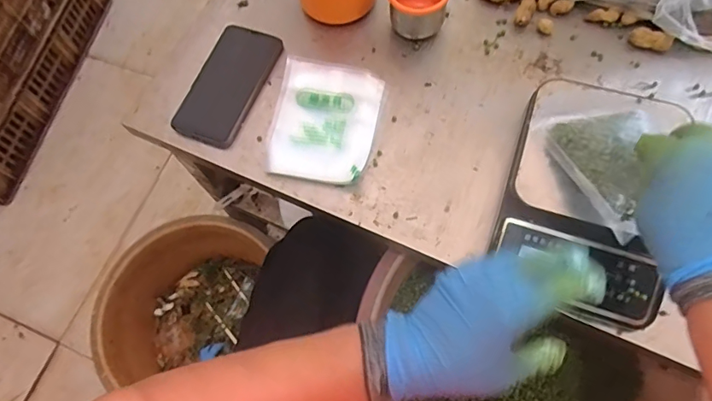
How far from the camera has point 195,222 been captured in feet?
2.840

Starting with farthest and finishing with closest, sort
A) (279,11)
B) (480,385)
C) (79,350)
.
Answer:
(79,350) > (279,11) > (480,385)

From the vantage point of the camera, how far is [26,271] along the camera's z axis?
1046mm

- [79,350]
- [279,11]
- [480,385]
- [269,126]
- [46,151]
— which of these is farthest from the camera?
[46,151]

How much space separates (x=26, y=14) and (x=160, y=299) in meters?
0.704

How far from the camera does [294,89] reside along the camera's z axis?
1.821ft

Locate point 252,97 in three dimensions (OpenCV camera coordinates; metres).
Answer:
(-0.121, -0.120, 0.568)

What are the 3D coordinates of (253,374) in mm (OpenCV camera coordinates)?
(-72, 123, 337)

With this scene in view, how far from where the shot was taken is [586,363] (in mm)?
617

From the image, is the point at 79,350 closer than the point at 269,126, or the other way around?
the point at 269,126

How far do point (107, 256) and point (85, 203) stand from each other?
0.136 m

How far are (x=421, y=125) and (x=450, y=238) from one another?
5.36 inches

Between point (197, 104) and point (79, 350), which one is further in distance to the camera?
point (79, 350)

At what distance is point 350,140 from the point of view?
527mm

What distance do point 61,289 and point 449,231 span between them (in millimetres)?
910

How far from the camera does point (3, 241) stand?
3.508 feet

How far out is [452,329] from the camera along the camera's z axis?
1.093 feet

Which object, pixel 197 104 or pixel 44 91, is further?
pixel 44 91

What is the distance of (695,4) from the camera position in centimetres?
51.5

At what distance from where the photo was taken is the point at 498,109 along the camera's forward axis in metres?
0.536

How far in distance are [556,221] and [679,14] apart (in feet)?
0.867

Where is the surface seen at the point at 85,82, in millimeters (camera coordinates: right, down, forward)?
(-692, -301, 1240)

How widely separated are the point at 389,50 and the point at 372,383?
0.408 meters
